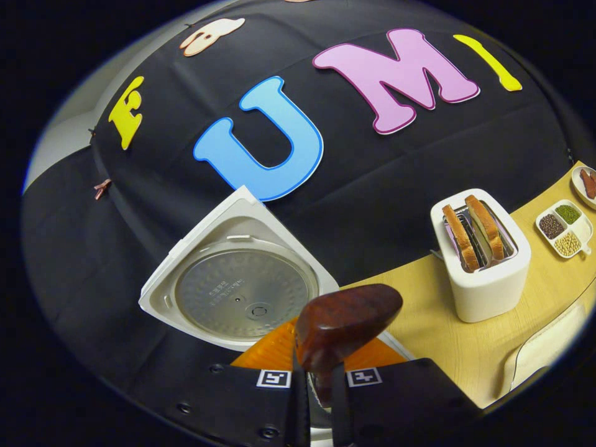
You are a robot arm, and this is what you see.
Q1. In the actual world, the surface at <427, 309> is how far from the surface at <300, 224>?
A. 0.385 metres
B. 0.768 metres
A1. A.

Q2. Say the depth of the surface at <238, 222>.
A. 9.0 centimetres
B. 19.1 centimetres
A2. B.

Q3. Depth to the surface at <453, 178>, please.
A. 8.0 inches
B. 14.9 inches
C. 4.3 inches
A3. B.

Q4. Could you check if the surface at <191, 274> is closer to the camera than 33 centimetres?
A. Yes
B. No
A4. A.

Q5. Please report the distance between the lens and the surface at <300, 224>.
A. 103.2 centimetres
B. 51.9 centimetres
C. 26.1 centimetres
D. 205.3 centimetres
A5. B.

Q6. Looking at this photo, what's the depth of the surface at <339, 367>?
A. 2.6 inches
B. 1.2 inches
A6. A.

